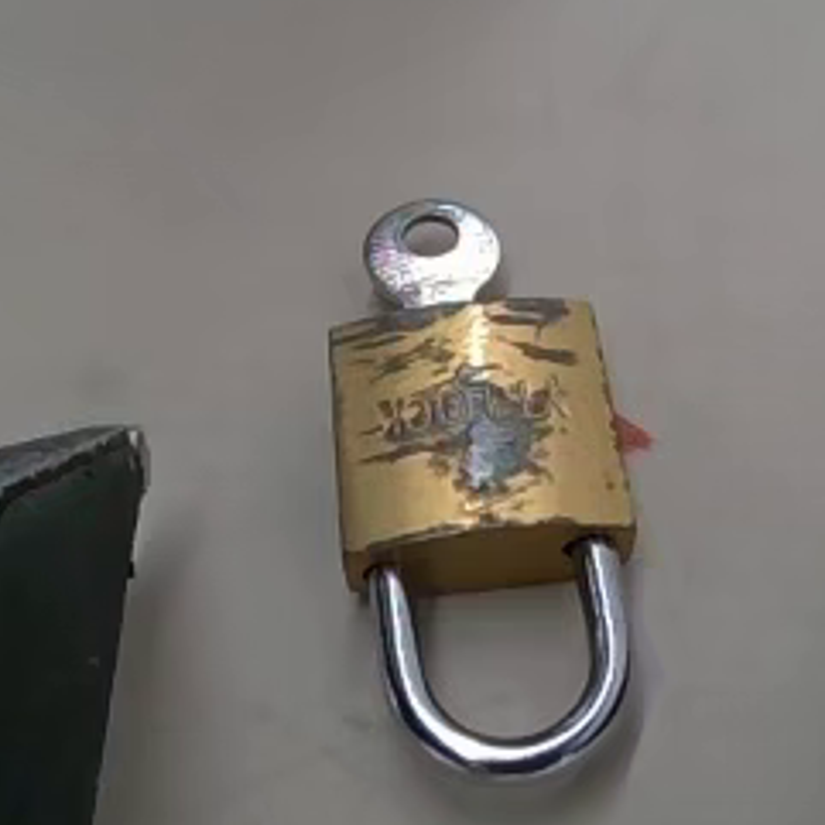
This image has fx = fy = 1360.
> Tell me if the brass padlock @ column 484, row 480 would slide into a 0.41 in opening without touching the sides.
No
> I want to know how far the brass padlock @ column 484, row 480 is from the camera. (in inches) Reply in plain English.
4.2 in or so.
